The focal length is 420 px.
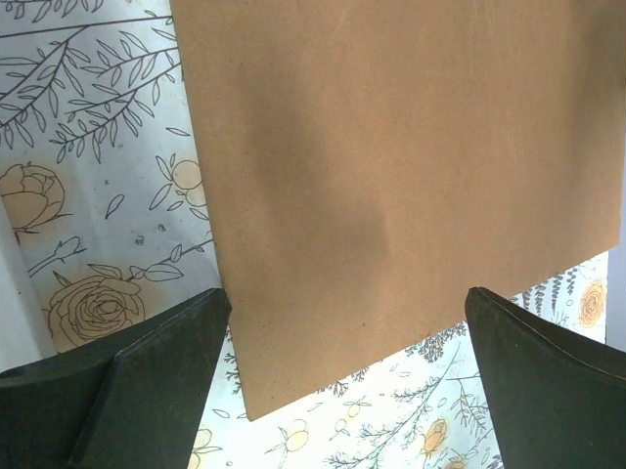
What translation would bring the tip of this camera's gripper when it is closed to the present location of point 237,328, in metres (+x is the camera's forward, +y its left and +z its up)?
(0.011, 0.040, -0.015)

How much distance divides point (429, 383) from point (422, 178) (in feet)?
0.36

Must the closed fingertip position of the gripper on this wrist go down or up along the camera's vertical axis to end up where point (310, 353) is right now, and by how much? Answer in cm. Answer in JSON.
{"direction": "down", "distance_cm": 3.0}

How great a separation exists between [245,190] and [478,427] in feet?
0.69

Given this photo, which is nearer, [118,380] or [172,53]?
[118,380]

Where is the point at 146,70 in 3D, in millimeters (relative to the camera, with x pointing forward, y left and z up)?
(131, 50, 49)

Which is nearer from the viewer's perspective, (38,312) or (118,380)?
(118,380)

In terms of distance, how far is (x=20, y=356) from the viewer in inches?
4.22

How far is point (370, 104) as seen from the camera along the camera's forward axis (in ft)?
0.56

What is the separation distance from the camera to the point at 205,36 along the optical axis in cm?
13.7

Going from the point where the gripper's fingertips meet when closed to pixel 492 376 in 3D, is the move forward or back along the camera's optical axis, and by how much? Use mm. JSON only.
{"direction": "back", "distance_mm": 32}

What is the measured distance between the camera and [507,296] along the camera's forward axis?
0.24 metres

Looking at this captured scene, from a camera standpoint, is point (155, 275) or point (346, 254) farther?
point (346, 254)

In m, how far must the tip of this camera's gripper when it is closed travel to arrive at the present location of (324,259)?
0.03

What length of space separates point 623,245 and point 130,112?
0.41 m

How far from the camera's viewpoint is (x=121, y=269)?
0.451 feet

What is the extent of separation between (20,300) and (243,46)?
0.323 ft

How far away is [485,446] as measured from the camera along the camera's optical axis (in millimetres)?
257

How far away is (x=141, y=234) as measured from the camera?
0.14 meters

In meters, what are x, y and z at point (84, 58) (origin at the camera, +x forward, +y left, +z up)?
(0.124, 0.064, 0.049)

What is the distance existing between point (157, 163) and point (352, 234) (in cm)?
8.0

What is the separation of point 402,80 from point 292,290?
0.10 metres

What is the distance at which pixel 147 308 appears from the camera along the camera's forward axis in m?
0.14

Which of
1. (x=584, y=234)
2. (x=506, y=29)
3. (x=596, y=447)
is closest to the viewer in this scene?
(x=596, y=447)

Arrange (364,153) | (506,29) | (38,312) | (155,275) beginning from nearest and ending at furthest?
(38,312) → (155,275) → (364,153) → (506,29)

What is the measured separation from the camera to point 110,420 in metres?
0.08

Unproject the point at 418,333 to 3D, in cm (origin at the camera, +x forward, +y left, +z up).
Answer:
(20.8, -5.3, -5.0)
